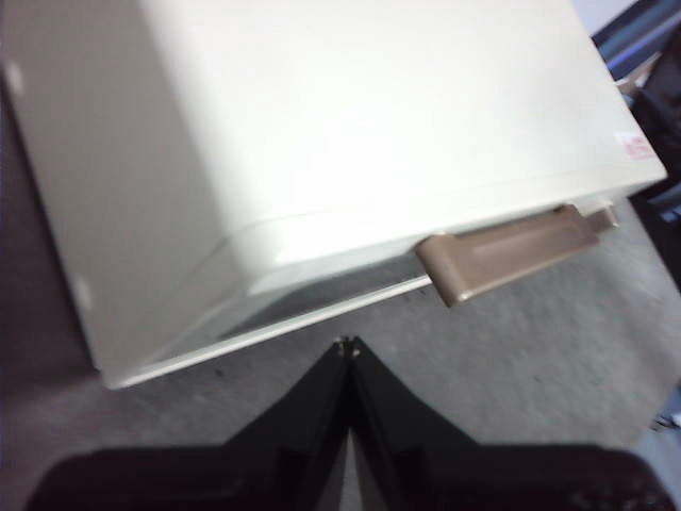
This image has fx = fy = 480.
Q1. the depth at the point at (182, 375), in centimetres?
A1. About 30.4cm from the camera.

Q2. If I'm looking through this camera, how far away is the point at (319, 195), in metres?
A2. It's 0.140m away.

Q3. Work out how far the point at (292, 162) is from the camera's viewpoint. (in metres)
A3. The camera is 0.139m from the point at (292, 162).

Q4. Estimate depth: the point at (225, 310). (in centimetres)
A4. Estimated at 14.7cm.

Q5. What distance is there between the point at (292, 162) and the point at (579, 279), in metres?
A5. Around 0.611m, point to point.

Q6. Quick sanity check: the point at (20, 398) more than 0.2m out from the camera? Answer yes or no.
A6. yes

